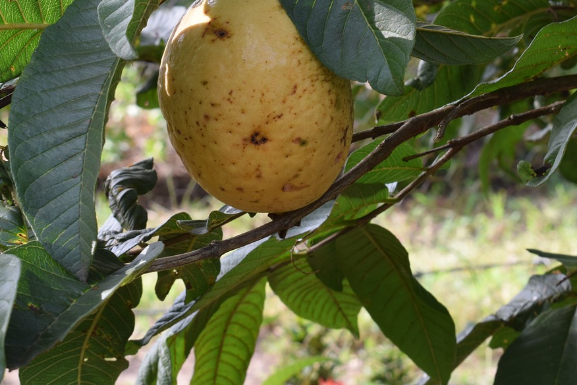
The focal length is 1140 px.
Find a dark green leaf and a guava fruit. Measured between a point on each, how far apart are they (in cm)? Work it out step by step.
Dark green leaf: pixel (62, 132), depth: about 41.5 cm
Guava fruit: pixel (253, 101), depth: about 44.0 cm
Gap across the image: about 7.0 cm
Depth gap = 44.0 - 41.5 = 2.5 cm
Distance = sqrt(gap across the image^2 + depth gap^2) = sqrt(7.0^2 + 2.5^2) = 7.4 cm
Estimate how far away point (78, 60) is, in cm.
42.7
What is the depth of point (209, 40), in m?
0.45
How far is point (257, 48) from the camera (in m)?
0.44
